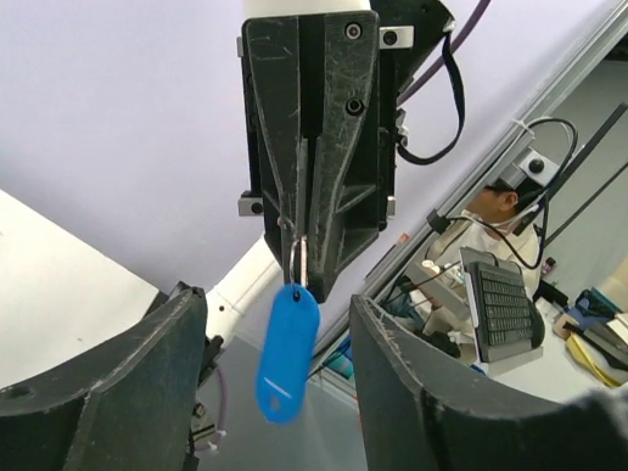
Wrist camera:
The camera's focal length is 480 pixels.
1. How far does the blue tag at (295, 319) sit to either side of the jaws?
right: 0.6 centimeters
